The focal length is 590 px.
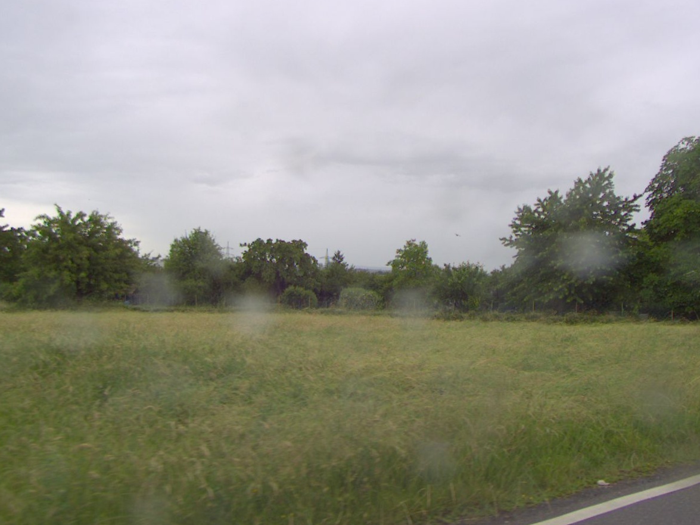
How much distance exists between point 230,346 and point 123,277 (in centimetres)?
3375

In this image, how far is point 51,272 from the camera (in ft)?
116

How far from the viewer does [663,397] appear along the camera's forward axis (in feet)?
22.6

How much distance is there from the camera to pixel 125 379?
6.73 metres

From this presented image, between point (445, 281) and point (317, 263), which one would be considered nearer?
point (445, 281)

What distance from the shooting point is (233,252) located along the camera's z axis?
5754 centimetres

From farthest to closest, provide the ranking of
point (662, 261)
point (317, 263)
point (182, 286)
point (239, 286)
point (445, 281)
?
point (317, 263) → point (239, 286) → point (182, 286) → point (445, 281) → point (662, 261)

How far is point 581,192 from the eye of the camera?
117ft

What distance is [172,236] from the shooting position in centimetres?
5946

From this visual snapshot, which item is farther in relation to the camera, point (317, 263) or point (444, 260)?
point (317, 263)

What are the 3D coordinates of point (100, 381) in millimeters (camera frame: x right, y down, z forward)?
(-3012, 1375, 6868)

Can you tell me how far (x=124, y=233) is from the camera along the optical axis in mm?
39049

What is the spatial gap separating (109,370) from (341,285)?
1737 inches

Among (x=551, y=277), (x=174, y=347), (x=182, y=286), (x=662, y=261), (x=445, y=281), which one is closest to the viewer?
(x=174, y=347)

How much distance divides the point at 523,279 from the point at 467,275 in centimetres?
337

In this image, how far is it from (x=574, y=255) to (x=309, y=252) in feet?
98.7

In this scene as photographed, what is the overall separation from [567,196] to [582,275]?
460 centimetres

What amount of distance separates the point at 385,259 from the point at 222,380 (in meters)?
48.7

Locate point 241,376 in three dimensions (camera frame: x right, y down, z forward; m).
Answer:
(-1.33, 1.34, 7.07)

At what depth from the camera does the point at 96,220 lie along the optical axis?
3846 centimetres

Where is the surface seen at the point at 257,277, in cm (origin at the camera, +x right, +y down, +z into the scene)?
(-932, 145, 5799)

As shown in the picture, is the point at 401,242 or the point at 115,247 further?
the point at 401,242

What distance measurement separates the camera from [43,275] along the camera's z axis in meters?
36.3
